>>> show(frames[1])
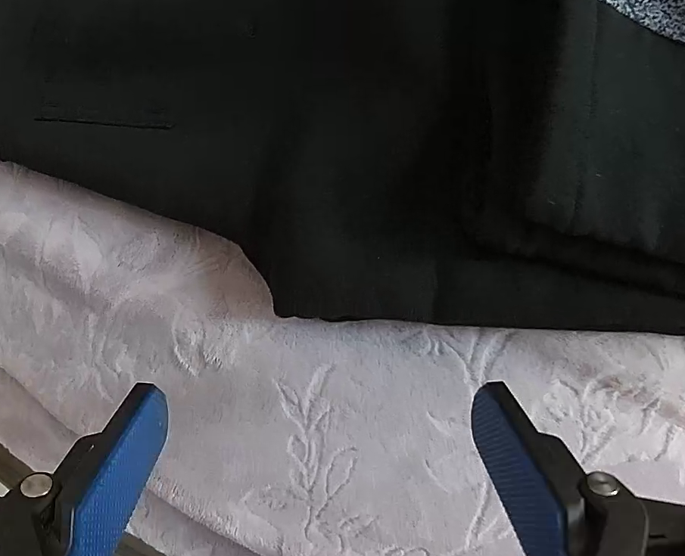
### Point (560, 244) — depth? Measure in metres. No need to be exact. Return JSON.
{"result_m": 0.14}

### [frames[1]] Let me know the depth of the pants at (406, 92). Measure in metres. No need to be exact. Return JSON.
{"result_m": 0.16}

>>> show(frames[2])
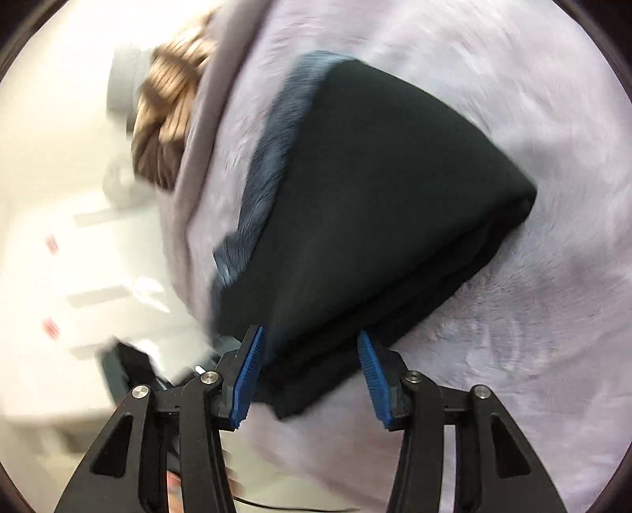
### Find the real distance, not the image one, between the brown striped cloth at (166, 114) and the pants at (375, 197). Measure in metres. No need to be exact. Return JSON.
{"result_m": 0.49}

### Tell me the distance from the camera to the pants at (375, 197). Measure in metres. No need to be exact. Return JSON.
{"result_m": 0.10}

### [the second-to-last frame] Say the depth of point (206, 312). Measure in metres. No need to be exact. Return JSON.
{"result_m": 0.19}

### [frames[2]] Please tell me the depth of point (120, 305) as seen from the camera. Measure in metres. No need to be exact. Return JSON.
{"result_m": 1.28}

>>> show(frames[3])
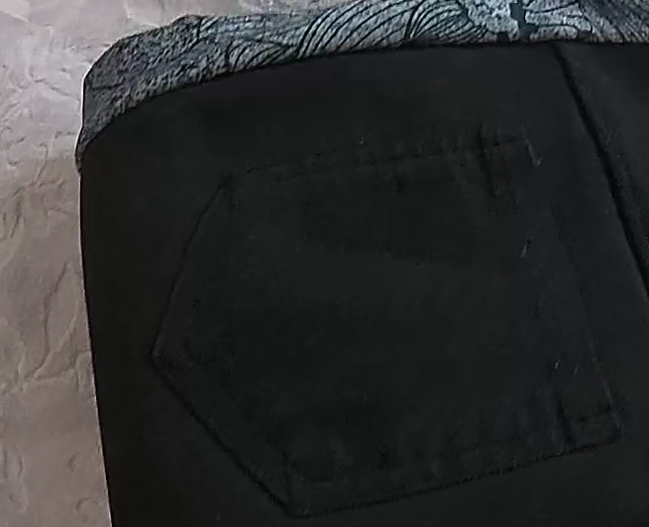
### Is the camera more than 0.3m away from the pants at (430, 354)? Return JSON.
{"result": false}

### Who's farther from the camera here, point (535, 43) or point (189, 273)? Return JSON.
{"result": "point (535, 43)"}

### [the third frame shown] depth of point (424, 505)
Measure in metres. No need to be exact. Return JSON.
{"result_m": 0.14}

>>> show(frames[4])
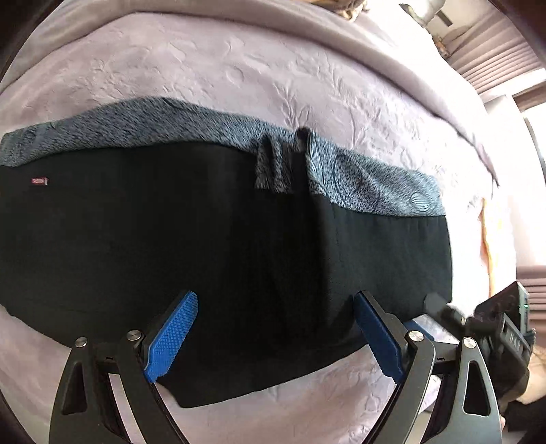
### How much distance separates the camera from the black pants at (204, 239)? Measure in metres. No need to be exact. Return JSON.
{"result_m": 0.13}

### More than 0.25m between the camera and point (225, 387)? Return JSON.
{"result": false}

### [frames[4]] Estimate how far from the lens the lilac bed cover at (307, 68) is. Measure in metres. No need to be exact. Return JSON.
{"result_m": 0.19}

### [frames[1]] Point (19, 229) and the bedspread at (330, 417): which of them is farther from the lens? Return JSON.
{"result": "point (19, 229)"}

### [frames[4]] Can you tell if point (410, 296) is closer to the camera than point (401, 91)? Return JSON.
{"result": true}

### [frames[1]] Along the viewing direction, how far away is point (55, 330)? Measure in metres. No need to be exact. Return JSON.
{"result_m": 0.21}

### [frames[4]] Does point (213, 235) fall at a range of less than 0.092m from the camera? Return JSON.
{"result": false}

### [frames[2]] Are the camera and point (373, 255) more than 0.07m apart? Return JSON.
{"result": true}

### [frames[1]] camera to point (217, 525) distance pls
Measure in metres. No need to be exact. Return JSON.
{"result_m": 0.19}

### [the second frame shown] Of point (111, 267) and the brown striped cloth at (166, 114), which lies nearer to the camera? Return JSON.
{"result": "brown striped cloth at (166, 114)"}

